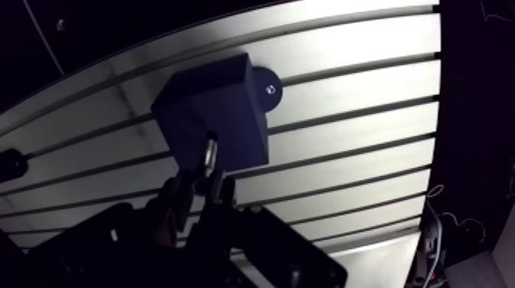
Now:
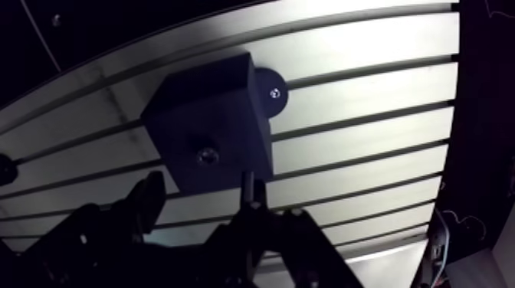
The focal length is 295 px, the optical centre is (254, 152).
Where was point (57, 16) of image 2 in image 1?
[61, 21]
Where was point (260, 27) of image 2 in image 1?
[257, 30]
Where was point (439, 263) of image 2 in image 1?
[433, 256]
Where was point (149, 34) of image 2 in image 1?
[157, 36]
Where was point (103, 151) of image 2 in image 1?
[111, 144]
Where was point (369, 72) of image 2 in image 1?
[357, 70]
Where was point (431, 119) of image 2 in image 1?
[418, 114]
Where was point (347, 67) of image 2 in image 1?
[336, 66]
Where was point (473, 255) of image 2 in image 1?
[473, 257]
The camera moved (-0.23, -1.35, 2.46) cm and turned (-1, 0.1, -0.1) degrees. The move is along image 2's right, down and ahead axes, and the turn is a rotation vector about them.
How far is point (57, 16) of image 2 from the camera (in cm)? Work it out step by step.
Match in image 1: (61, 21)
Lens distortion: too large to triangulate
Depth ≈ 103.0 cm
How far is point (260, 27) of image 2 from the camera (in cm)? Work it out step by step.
Match in image 1: (257, 30)
Lens distortion: too large to triangulate
Depth ≈ 21.4 cm
